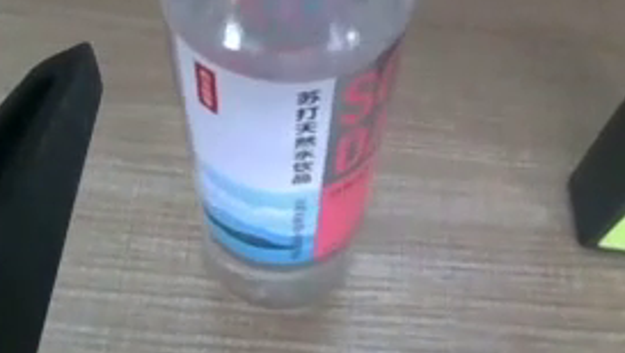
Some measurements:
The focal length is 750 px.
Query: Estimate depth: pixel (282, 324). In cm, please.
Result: 29.0
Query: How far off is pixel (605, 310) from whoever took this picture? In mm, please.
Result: 299
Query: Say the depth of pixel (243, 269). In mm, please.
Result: 258
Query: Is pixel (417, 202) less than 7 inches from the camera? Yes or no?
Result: no
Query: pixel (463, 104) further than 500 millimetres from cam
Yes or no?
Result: no
